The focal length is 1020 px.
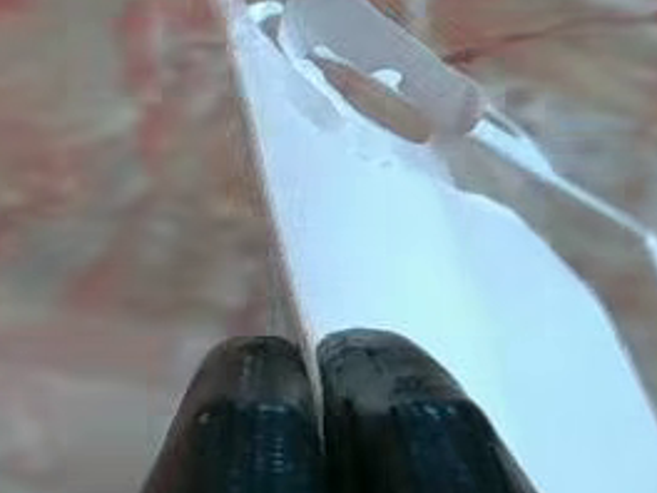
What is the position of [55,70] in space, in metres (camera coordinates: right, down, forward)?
(-0.066, -0.042, 0.242)

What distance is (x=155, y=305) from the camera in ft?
0.63

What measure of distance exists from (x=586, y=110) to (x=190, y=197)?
0.386 ft

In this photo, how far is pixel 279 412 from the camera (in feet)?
0.25

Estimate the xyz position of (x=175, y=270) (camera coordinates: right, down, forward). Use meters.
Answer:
(-0.031, 0.005, 0.201)

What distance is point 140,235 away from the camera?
206mm

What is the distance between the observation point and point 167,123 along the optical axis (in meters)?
0.23

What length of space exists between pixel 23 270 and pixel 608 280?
0.12 meters

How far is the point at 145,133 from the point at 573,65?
13.0 cm

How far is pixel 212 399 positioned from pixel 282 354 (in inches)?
0.47

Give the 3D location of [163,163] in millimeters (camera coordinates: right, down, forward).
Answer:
(-37, -18, 225)

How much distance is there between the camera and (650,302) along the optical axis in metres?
0.22

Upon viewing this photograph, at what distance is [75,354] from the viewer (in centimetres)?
17.9

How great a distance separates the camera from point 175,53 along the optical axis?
25.7cm

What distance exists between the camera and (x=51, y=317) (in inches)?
7.25

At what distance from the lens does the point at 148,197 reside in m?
0.21
